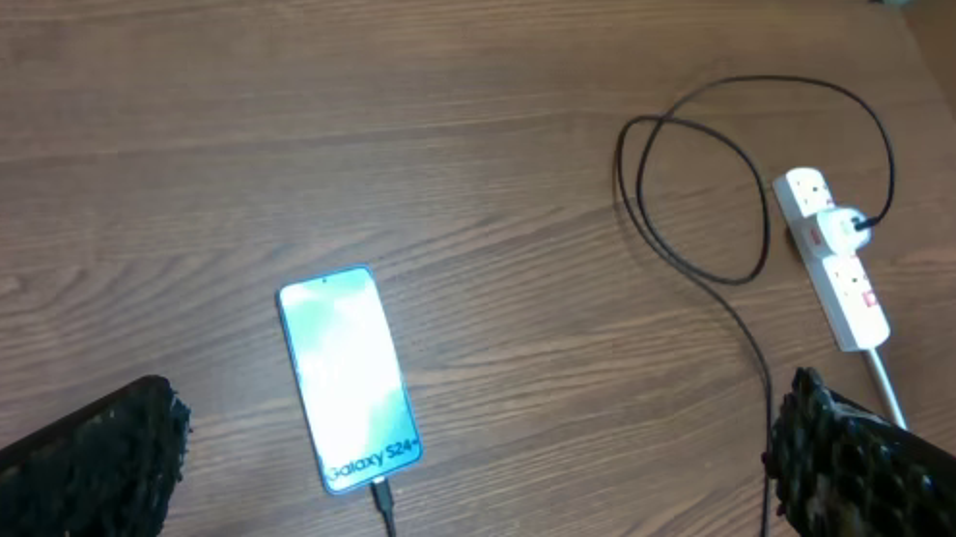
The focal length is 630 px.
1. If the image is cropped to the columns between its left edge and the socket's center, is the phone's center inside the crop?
yes
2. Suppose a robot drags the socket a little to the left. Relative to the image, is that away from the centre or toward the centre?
toward the centre
